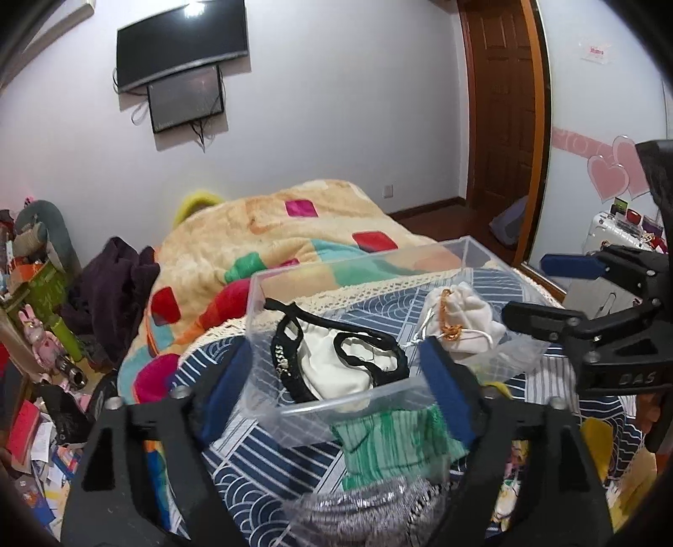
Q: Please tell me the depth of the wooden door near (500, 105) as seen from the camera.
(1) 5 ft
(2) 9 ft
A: 1
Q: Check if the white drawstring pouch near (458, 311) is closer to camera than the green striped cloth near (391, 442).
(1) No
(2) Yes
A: 1
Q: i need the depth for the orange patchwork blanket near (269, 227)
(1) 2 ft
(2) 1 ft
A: 1
